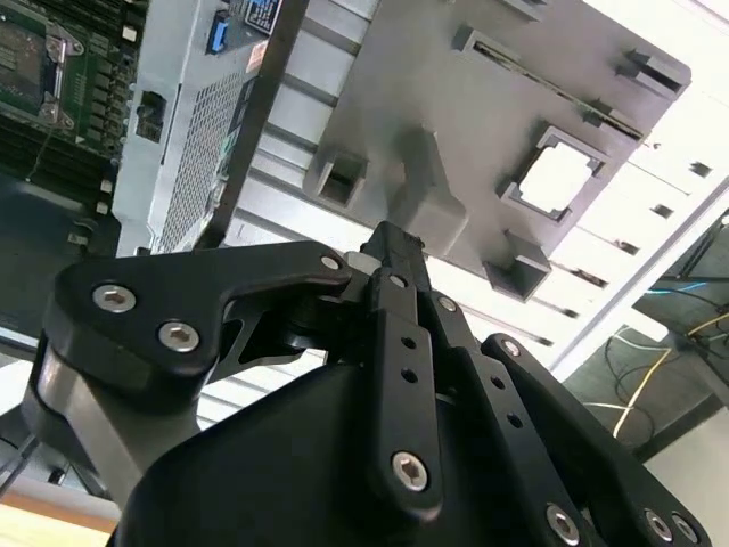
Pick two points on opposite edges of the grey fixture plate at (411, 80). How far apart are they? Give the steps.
Actual size ≈ 21.6 cm
Edges: (356, 60), (613, 175)
Size in the image = √((613 − 356)² + (175 − 60)²) = 282 px
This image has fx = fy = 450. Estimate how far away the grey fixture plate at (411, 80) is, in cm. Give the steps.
Distance = focal length × actual size / size in the image = 450 × 21.6 / 282 = 34.5 cm
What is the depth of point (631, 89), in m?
0.316
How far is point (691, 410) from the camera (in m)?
1.675
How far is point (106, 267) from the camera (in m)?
0.077
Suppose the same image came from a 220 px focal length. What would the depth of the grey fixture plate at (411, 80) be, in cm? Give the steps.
Distance = focal length × actual size / size in the image = 220 × 21.6 / 282 = 16.9 cm
